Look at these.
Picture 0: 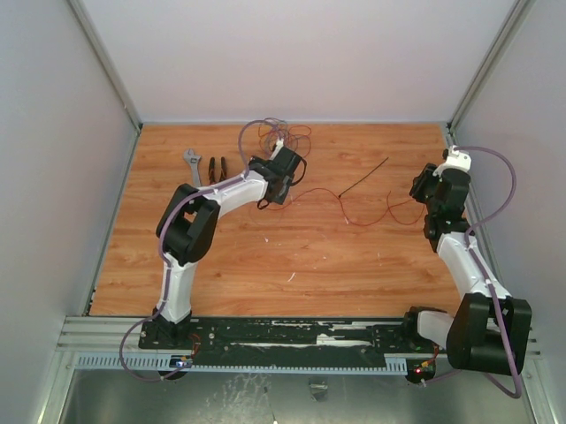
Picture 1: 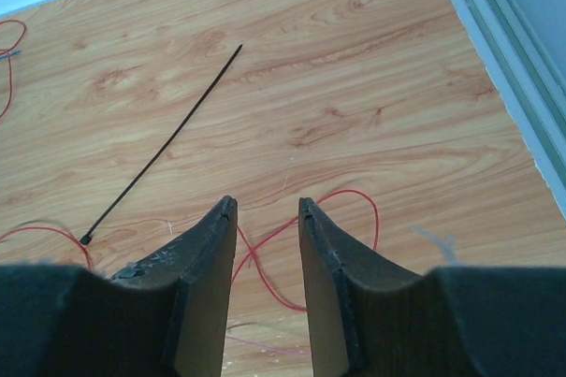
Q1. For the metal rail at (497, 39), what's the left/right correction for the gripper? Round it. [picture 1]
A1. 23 centimetres to the right

